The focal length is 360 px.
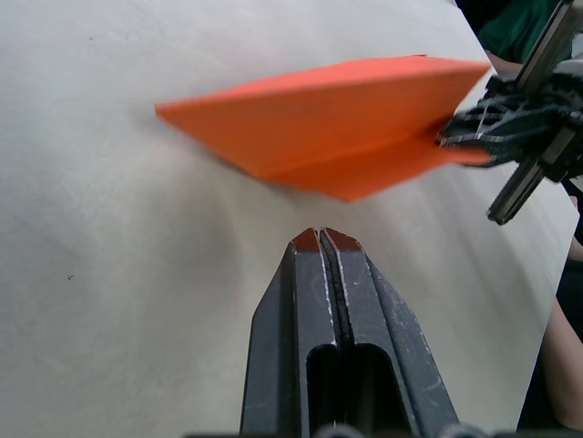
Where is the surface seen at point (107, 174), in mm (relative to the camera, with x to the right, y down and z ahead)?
(-65, -14, 124)

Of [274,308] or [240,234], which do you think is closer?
[274,308]

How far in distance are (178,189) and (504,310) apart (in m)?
0.242

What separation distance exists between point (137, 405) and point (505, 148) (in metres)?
0.197

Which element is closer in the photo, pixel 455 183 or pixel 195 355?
pixel 195 355

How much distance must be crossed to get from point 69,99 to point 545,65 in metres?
0.225

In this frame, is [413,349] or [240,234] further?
[240,234]

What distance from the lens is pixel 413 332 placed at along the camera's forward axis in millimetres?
63

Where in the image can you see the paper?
[337, 137]

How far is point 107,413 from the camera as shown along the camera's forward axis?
0.323 ft

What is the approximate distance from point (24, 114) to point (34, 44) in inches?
1.26

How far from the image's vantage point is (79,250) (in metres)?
0.109

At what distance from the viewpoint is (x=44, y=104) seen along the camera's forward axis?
0.398 feet

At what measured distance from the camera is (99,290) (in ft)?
0.355

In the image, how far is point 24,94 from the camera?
11.9 cm

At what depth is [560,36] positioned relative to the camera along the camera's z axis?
181 mm

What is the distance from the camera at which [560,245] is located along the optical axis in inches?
15.73

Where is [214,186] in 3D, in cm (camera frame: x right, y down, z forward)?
(-3.3, -1.2, 15.0)
